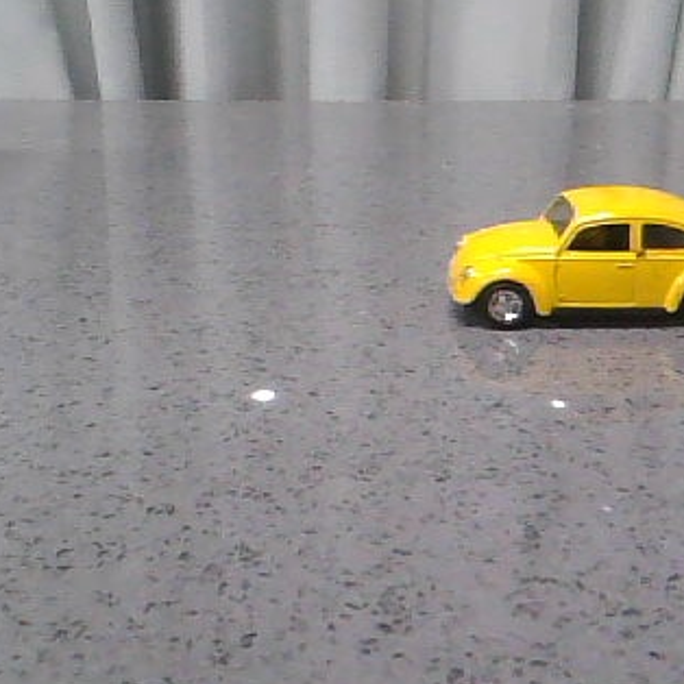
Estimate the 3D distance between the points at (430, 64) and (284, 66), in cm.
12.2
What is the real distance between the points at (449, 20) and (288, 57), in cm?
14.3
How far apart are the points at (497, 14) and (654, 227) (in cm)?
43.4
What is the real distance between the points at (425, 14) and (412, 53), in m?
0.031
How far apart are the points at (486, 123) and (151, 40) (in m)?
0.281
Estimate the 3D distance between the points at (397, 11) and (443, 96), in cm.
7.8
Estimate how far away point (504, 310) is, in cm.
35.8
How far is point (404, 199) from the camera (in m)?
0.865
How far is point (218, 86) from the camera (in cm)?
76.4
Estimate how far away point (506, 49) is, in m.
0.740
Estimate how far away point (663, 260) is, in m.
0.354
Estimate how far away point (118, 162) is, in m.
0.770
